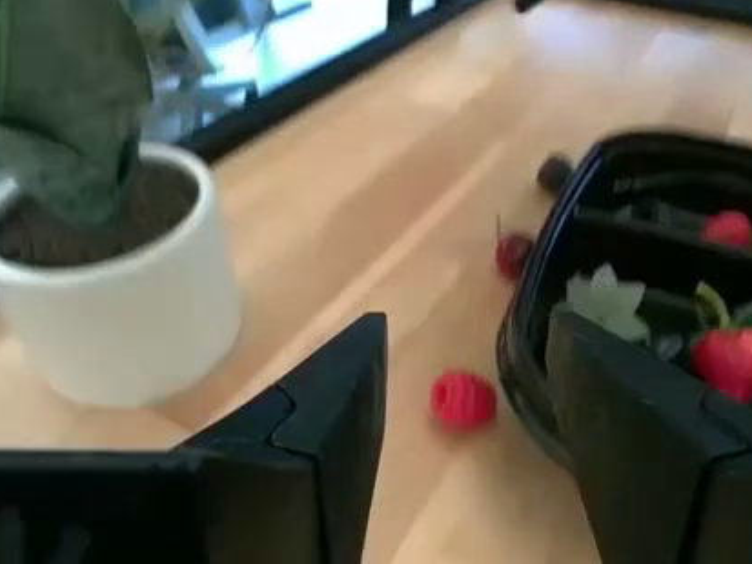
Q: Is the red raspberry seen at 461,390 under 4.1 cm wide? Answer yes or no.
A: yes
Q: Horizontal direction for moving the white pot seen at 126,324 to the red raspberry? (left/right)
A: right
